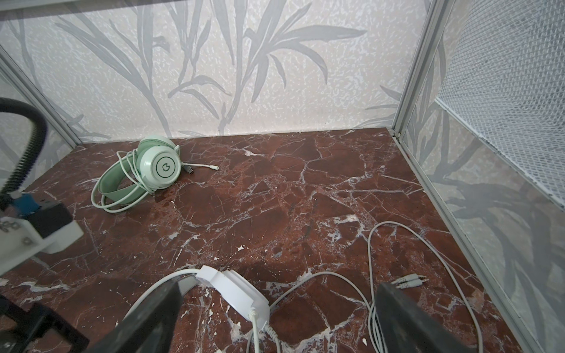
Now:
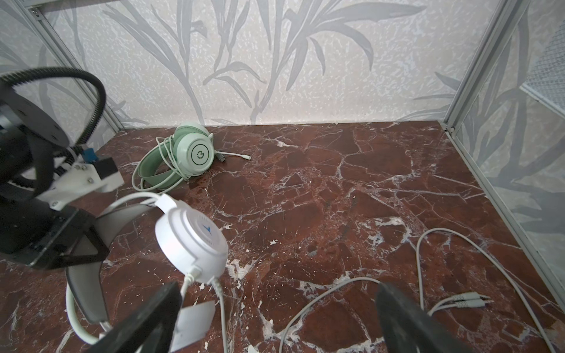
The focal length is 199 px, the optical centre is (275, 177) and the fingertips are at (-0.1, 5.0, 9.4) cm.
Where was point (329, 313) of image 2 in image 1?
[293, 308]
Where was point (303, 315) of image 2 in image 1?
[269, 314]
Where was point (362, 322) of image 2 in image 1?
[322, 313]
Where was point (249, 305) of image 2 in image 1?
[217, 311]
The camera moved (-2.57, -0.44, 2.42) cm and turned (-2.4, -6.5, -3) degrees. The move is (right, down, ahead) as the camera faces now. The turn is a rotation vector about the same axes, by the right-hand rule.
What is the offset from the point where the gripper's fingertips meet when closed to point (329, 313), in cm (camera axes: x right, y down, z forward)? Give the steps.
In image 1: (293, 308)
Lens distortion: small
Without the rotation = (293, 308) rotated by (2.4, 6.5, 3) degrees = (309, 299)
Disparity in x = 309 - 329 = -20 px
Pixels from centre = 309 - 275 = 34 px
Depth = (focal length * move right - pixels from centre * move ahead) / disparity = (199 * (-2.57) - 34 * 2.42) / (-20) = (-511.43 - 82.28) / (-20) = -593.71 / (-20) = 29.7 cm
Right of the camera ≈ 8.1 cm
Down from the camera ≈ 19.0 cm
From the fingertips = (right, down, depth) - fingertips = (8.1, 19.0, 29.7) - (-0.1, 5.0, 9.4) = (8.2, 14.0, 20.3) cm
Is that point where the fingertips would close? no
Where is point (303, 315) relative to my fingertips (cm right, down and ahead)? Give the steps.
In image 1: (269, 314)
Lens distortion: small
Without the rotation = (269, 314) rotated by (2.4, 6.5, 3) degrees = (285, 302)
Disparity in x = 285 - 303 = -18 px
Pixels from centre = 285 - 275 = 10 px
Depth = (focal length * move right - pixels from centre * move ahead) / disparity = (199 * (-2.57) - 10 * 2.42) / (-18) = (-511.43 - 24.2) / (-18) = -535.63 / (-18) = 29.8 cm
Right of the camera ≈ 4.3 cm
Down from the camera ≈ 19.3 cm
From the fingertips = (right, down, depth) - fingertips = (4.3, 19.3, 29.8) - (-0.1, 5.0, 9.4) = (4.4, 14.3, 20.4) cm
Is that point where the fingertips would close? no
